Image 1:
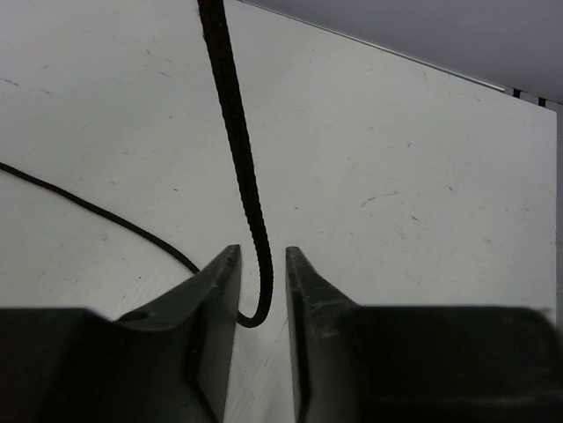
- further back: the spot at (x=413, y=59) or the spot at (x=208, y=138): spot at (x=413, y=59)
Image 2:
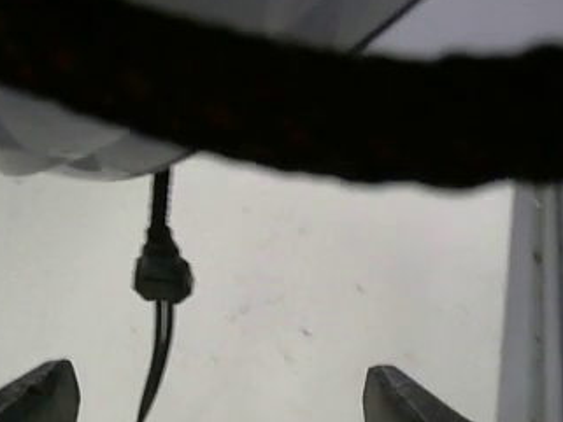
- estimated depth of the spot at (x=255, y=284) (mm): 379
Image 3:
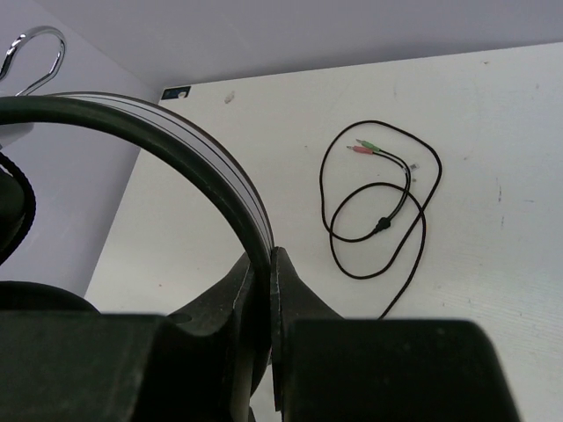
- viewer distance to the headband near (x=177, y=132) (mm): 109
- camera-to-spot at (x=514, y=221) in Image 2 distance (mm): 476
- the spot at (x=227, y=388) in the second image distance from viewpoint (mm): 321
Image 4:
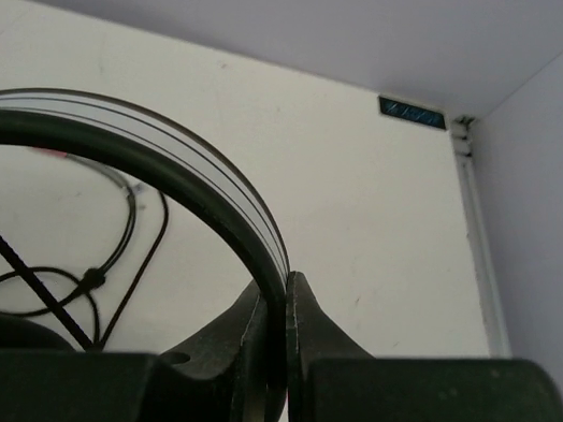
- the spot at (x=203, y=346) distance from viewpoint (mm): 81
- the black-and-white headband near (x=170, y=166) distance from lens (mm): 102
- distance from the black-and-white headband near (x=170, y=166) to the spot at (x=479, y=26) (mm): 499
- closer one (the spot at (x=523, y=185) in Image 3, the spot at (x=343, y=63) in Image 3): spot at (x=523, y=185) in Image 3
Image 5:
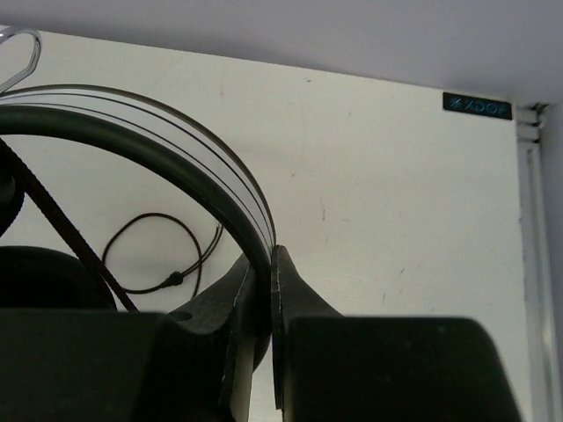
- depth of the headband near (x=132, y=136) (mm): 92
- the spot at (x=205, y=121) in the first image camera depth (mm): 303
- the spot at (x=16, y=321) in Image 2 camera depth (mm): 327
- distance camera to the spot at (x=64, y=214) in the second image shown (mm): 393
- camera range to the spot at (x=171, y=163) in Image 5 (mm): 95
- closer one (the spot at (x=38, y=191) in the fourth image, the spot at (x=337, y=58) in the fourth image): spot at (x=38, y=191) in the fourth image
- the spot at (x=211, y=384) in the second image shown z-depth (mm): 320
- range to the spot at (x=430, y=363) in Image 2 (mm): 359
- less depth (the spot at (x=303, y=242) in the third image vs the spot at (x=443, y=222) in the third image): spot at (x=443, y=222) in the third image
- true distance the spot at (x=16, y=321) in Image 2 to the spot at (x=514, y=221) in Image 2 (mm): 326
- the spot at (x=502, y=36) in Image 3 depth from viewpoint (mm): 492
